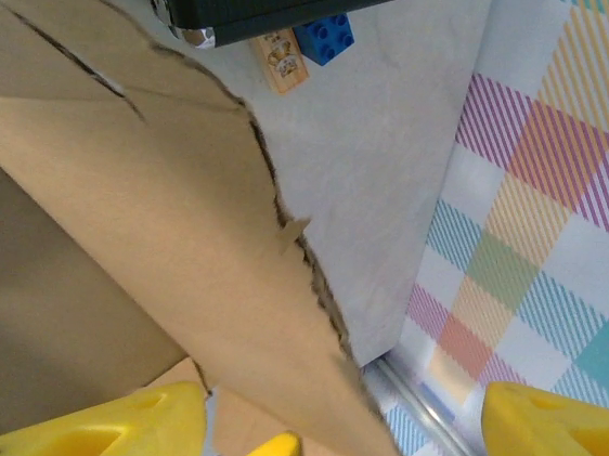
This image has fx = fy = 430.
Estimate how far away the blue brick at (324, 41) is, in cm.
31.1
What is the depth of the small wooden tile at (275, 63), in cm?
32.5
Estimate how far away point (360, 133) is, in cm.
42.6
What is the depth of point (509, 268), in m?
0.539
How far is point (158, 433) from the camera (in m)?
0.072
